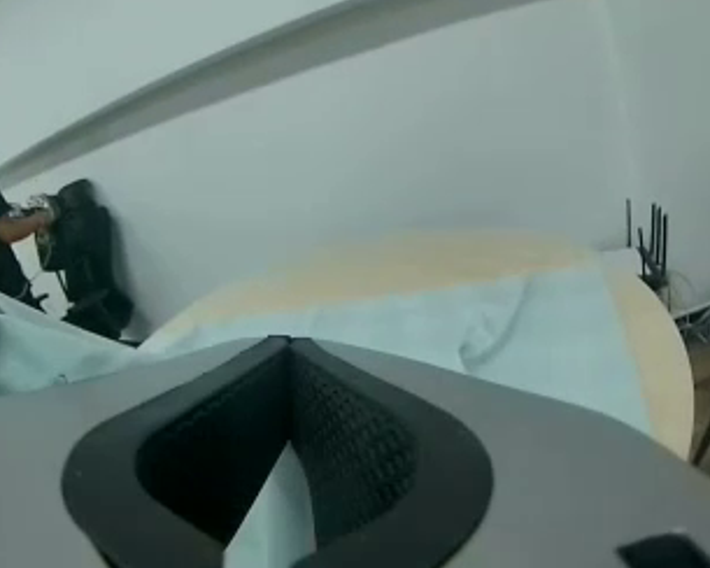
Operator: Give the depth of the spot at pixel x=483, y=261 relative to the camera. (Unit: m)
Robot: Approx. 0.775 m
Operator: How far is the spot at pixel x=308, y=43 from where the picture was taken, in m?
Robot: Approx. 1.058 m
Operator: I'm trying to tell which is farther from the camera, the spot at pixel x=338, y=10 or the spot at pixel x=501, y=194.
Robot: The spot at pixel x=501, y=194
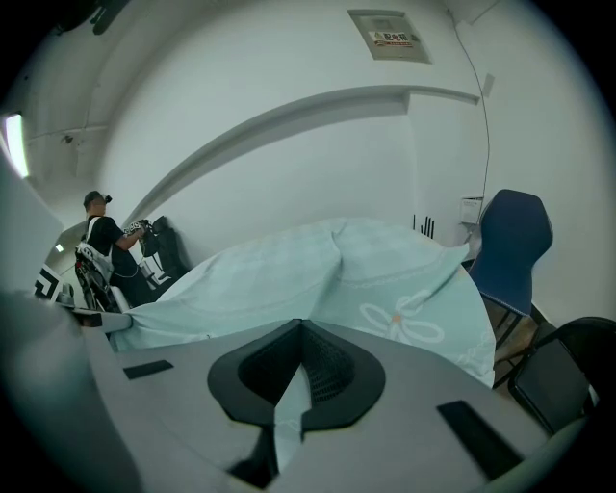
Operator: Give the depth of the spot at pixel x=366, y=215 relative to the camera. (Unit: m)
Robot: Approx. 1.033 m
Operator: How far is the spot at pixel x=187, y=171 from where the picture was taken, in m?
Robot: Approx. 1.069 m
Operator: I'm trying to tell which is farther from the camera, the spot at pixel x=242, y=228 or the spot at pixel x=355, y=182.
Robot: The spot at pixel x=242, y=228
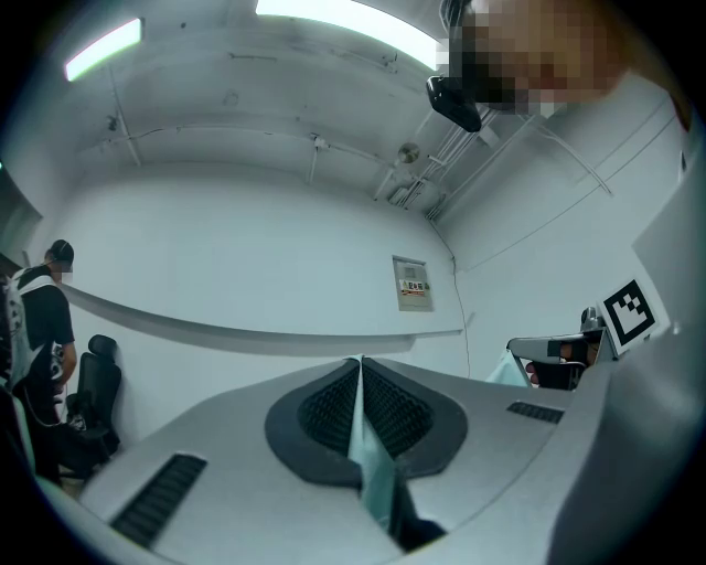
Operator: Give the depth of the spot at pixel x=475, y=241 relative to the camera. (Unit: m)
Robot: Approx. 1.581 m
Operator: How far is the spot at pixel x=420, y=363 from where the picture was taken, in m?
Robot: Approx. 1.300 m
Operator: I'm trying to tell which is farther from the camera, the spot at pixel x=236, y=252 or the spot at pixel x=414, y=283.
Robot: The spot at pixel x=414, y=283
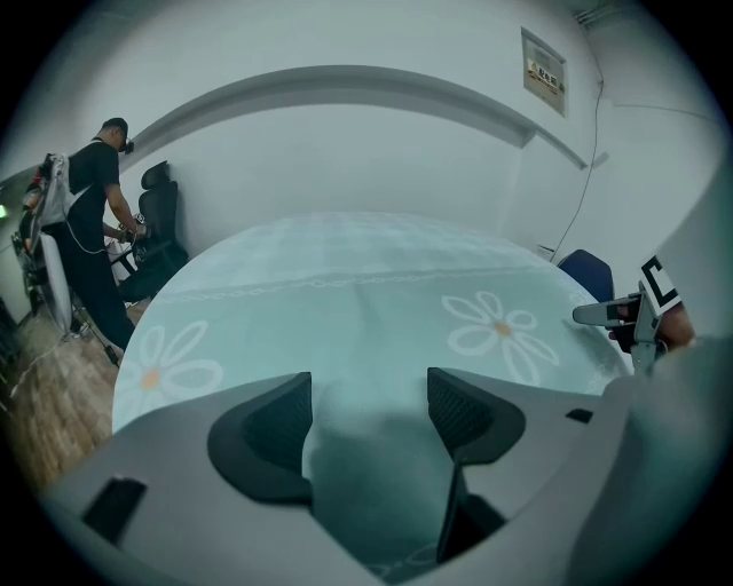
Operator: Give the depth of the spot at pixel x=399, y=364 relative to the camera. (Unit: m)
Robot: Approx. 0.133 m
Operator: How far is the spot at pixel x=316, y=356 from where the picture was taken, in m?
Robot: Approx. 0.134 m
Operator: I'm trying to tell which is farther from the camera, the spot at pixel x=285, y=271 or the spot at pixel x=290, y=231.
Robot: The spot at pixel x=290, y=231
